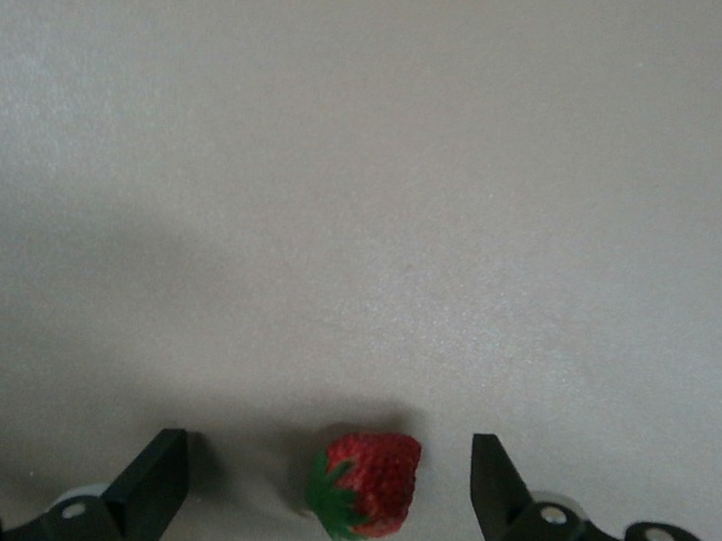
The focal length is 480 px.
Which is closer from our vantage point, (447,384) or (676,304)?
(447,384)

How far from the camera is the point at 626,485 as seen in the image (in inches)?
7.25

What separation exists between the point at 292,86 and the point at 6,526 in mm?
154

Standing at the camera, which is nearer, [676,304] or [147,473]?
[147,473]

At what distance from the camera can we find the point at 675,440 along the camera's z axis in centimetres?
19.0

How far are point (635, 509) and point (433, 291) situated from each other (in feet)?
0.394

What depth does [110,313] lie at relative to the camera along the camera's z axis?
0.463 ft

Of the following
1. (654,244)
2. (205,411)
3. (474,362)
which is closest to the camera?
(205,411)

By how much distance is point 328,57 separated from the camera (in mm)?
159

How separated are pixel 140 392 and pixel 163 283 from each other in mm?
33

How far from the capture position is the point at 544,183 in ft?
0.584

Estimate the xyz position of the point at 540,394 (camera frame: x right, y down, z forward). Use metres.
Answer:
(0.066, 0.045, 0.176)

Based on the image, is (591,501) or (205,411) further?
(591,501)

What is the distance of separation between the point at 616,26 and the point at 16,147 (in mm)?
212

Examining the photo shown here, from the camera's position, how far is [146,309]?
143 millimetres

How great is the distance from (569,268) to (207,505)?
0.486 feet

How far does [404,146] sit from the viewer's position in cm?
16.5

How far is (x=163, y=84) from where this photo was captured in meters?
0.146

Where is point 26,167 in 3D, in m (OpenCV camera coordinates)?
(-0.095, -0.029, 0.137)

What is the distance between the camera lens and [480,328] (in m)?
0.170

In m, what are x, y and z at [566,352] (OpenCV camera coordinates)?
(0.076, 0.030, 0.179)

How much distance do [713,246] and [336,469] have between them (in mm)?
176

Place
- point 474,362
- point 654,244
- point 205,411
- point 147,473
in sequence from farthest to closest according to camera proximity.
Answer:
point 654,244, point 474,362, point 205,411, point 147,473
